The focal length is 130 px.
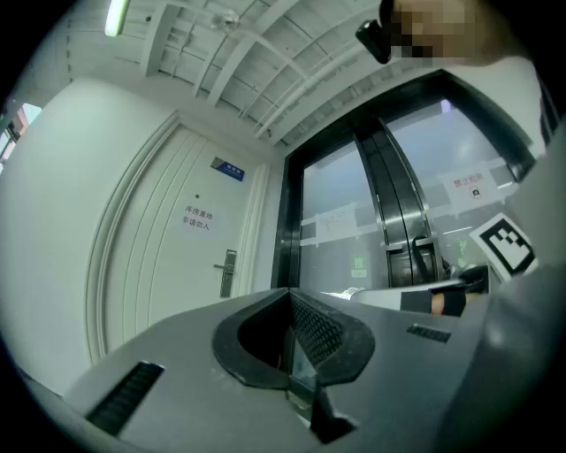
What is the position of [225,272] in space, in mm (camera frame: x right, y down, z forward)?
(-400, 314, 832)

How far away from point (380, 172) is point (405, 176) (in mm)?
174

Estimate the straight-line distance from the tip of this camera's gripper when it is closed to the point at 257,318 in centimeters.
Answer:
4.7

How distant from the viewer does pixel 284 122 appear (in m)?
1.33

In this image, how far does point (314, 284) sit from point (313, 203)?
674 millimetres

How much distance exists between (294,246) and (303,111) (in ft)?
4.64

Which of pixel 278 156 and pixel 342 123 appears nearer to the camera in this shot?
pixel 342 123

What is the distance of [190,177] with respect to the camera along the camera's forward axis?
0.80m

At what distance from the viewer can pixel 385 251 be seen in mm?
597

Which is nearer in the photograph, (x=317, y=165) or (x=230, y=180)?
(x=230, y=180)

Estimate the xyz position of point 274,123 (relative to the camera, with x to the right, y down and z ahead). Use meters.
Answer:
(-0.121, -1.272, 1.417)

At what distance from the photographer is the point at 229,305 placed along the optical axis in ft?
0.24

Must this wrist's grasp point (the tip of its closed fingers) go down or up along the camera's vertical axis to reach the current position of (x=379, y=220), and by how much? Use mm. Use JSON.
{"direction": "up", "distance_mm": 82}

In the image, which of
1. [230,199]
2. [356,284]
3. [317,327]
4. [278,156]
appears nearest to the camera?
[317,327]

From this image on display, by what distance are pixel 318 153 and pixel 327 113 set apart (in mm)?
531

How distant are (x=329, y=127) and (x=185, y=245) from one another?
1.66 metres

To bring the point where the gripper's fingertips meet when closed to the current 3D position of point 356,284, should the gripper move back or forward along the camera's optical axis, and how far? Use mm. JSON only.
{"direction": "forward", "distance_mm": 572}

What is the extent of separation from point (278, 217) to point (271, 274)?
53.2cm

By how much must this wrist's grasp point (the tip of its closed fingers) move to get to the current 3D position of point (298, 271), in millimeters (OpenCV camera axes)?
(104, 307, 911)

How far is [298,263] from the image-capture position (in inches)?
41.35

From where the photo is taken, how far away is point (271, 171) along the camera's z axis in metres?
1.35

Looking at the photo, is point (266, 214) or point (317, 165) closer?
point (266, 214)

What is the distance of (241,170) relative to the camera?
3.686ft

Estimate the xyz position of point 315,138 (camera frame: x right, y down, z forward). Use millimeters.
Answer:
(347, -982, 1323)

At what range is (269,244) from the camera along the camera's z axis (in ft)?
3.66

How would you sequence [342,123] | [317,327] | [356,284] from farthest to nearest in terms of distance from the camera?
1. [342,123]
2. [356,284]
3. [317,327]

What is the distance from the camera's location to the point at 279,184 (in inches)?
54.94
